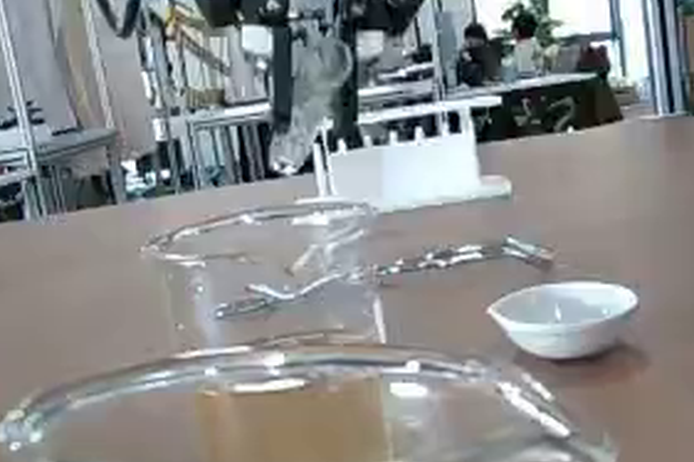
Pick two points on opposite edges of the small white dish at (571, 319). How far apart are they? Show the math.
True size ~ 5.8 cm
Opposite edges: (495, 321), (626, 321)
Size in pixels = 626 - 495 = 131 px
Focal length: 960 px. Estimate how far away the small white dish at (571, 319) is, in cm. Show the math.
Depth = focal length * true size / size in pixels = 960 * 5.8 / 131 = 42.5 cm
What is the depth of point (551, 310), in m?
0.460
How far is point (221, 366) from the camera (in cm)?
18.1
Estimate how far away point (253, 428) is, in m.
0.166
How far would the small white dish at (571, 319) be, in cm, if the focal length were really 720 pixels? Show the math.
Depth = focal length * true size / size in pixels = 720 * 5.8 / 131 = 31.9 cm
